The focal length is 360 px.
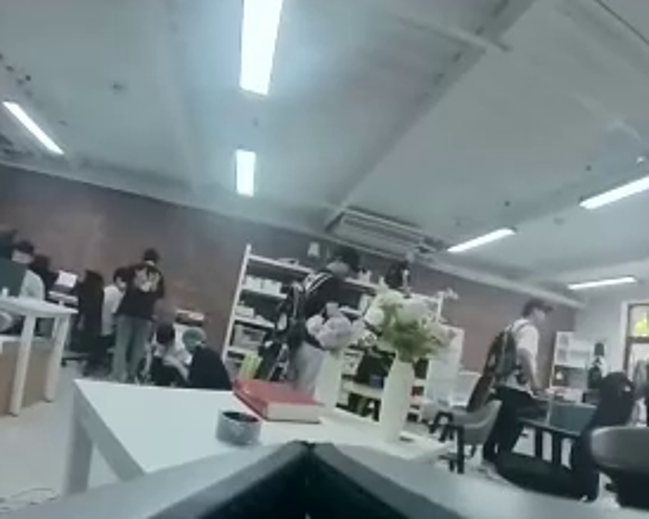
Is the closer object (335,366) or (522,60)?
(335,366)

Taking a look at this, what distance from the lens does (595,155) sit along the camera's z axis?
2750 mm

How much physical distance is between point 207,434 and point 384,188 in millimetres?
4039

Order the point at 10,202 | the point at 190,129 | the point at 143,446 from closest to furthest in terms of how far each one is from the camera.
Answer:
the point at 143,446 → the point at 190,129 → the point at 10,202

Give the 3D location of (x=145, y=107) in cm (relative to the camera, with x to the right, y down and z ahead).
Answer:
(-183.7, -160.0, 331.7)

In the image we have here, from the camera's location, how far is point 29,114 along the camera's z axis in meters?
3.05

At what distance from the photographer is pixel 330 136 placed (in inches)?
135.92

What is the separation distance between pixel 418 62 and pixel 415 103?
45.8cm

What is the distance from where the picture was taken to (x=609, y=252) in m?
4.55

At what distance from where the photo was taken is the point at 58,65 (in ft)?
8.71

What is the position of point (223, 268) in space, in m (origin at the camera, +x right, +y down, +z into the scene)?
(-1.385, 0.127, 4.796)

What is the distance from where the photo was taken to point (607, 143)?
2542mm

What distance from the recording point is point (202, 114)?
337.0 cm

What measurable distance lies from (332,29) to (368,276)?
355.9 cm

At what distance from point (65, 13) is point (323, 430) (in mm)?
3270

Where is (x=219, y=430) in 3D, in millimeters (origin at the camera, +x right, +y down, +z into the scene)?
(-200, 328, 626)

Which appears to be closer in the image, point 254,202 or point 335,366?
point 335,366

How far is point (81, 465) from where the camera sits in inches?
25.66

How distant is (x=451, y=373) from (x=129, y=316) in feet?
14.27

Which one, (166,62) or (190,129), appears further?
(190,129)

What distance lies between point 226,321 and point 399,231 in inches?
107.97

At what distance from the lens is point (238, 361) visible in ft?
14.73

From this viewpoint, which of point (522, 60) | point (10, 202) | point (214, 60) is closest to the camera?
point (522, 60)
